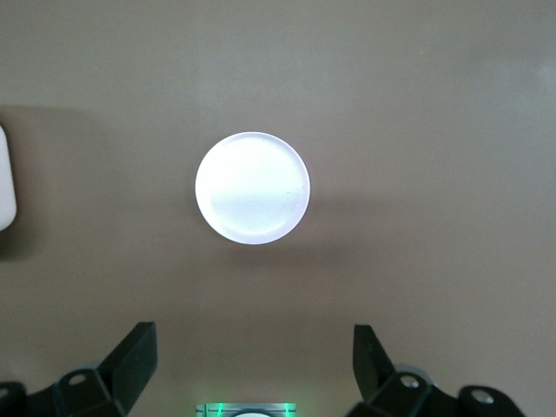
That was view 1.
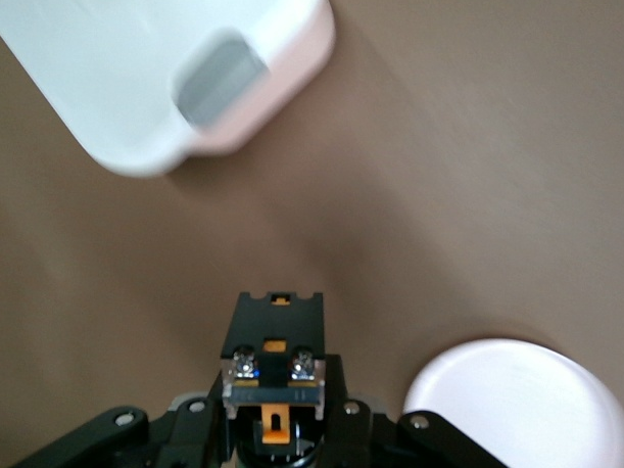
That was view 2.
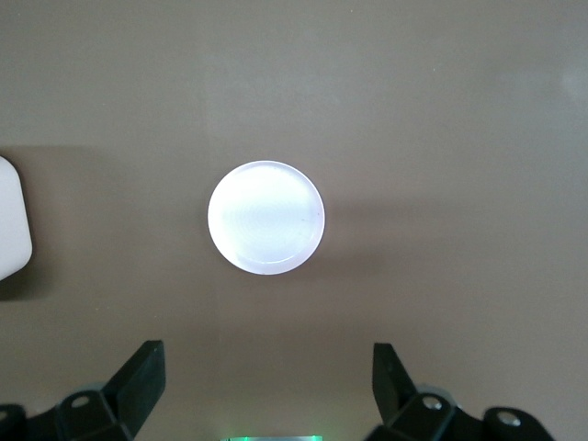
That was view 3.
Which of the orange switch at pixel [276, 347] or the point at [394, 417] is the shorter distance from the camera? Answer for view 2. orange switch at pixel [276, 347]
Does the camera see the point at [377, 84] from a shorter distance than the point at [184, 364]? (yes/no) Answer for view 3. Yes.
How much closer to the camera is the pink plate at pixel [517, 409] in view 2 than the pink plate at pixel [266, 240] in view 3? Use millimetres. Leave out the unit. 208
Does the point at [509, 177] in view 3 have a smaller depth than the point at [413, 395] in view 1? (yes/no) No.
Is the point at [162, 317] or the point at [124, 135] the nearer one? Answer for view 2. point at [124, 135]
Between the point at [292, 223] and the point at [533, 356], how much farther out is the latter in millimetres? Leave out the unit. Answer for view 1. 87
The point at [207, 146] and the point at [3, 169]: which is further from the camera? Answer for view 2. point at [3, 169]
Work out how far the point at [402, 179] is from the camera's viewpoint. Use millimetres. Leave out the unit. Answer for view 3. 568
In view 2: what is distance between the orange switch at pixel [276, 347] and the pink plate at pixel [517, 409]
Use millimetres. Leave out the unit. 364
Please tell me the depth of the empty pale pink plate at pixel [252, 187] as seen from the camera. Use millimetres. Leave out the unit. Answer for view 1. 562
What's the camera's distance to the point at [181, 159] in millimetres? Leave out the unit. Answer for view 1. 551
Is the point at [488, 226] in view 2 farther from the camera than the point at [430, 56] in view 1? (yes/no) No.
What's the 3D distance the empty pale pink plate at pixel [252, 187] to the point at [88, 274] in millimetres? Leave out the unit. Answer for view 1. 332
